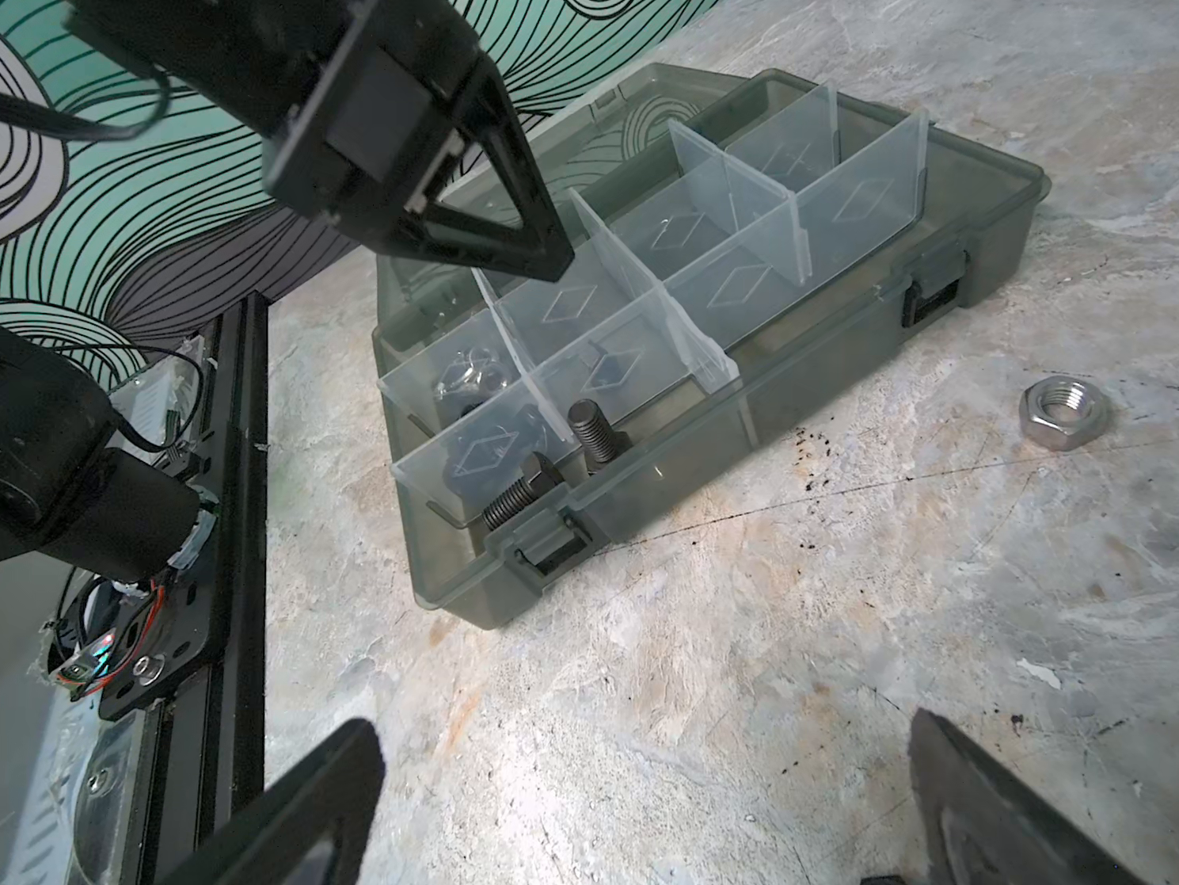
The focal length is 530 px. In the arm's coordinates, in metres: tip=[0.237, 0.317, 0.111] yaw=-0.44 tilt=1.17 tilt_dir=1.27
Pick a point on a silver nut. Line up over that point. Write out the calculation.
Silver nut: pixel (1063, 408)
Where the gripper would land: (735, 815)
Gap right in the picture: about 0.141 m
Gap up in the picture: about 0.116 m
Picture right, in the arm's axes = (cos(yaw), sin(yaw)) = (cos(-0.44), sin(-0.44)) = (0.905, -0.426)
Picture up, in the arm's axes = (-sin(yaw), cos(yaw)) = (0.426, 0.905)
Move = gap right * picture right + gap up * picture up = 0.141 * (0.905, -0.426) + 0.116 * (0.426, 0.905) = (0.177, 0.045) m
Goal = tip + move = (0.237, 0.317) + (0.177, 0.045) = (0.414, 0.362) m
Distance to move = sqrt(0.177^2 + 0.045^2) = 0.183 m
Lined up to begin with (within 0.02 m)? 0.183 >= 0.02, so no
